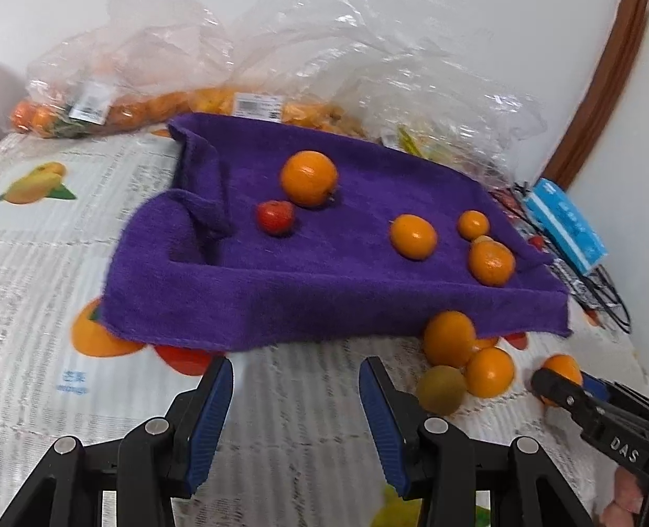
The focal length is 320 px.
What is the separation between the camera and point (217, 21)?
0.656ft

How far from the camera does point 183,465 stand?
0.059m

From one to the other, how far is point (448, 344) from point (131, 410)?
0.163 m

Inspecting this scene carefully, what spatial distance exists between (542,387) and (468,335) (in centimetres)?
8.1

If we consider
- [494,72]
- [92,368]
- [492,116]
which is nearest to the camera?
[92,368]

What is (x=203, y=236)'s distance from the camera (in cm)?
17.7

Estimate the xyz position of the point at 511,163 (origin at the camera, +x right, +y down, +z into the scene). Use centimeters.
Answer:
(23.8, -12.8, 34.5)

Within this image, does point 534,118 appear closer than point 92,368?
No

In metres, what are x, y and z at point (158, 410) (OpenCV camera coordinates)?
(-0.069, 0.062, 0.112)

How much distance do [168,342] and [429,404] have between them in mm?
131

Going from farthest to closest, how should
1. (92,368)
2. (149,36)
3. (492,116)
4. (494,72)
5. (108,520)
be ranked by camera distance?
(494,72) → (492,116) → (149,36) → (92,368) → (108,520)

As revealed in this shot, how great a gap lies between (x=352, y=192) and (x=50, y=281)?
252 millimetres

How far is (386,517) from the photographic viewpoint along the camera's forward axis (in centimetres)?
10.7

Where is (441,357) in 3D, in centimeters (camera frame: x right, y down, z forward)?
(6.7, 5.2, 16.8)

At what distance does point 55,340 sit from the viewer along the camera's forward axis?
11.2 cm

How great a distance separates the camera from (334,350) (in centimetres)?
16.7

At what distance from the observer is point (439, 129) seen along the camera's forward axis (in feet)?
1.124

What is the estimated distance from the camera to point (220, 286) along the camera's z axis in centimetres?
12.8

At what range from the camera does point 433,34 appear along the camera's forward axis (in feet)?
0.936

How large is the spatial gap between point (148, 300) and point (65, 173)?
0.588ft

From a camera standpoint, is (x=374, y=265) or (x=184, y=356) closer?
(x=184, y=356)

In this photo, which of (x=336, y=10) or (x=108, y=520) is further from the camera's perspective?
(x=336, y=10)

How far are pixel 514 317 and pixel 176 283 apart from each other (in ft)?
0.751
